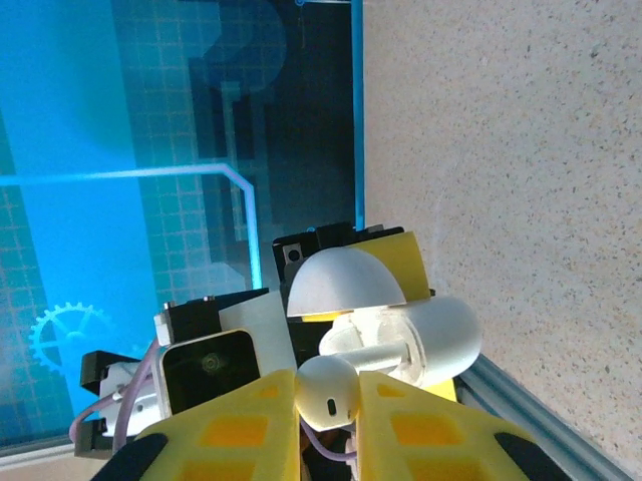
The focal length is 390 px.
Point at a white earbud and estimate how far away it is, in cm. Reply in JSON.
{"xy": [326, 391], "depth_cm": 8.3}
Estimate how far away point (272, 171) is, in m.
0.770
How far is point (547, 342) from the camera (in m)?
0.332
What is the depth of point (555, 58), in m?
0.296
